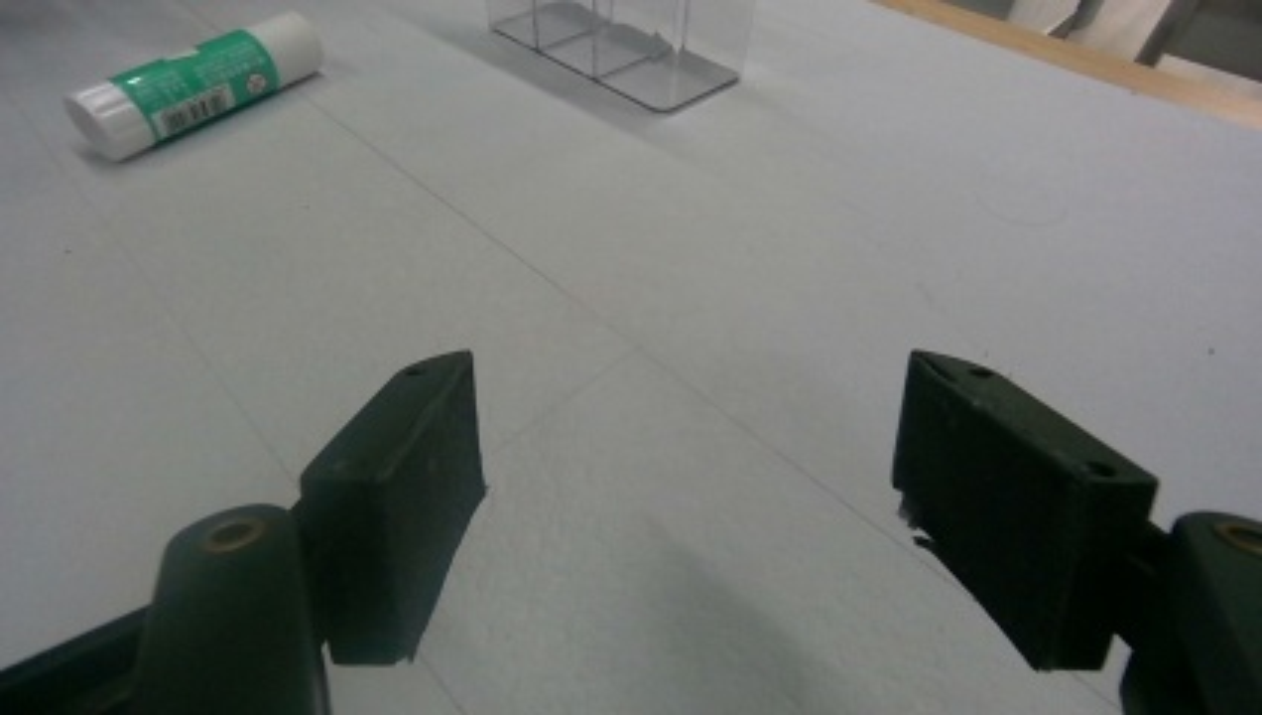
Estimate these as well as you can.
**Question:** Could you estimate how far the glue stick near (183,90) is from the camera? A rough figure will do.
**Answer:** It's about 24 cm away.

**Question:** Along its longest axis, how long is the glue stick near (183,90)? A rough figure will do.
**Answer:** 10 cm.

